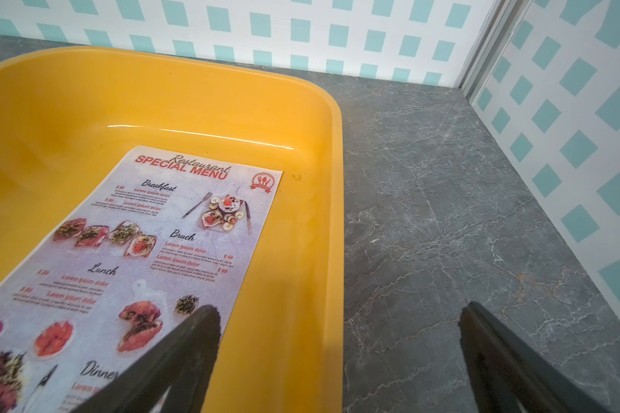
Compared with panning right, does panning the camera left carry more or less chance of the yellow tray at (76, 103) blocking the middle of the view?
More
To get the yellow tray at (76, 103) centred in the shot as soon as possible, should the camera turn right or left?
Left
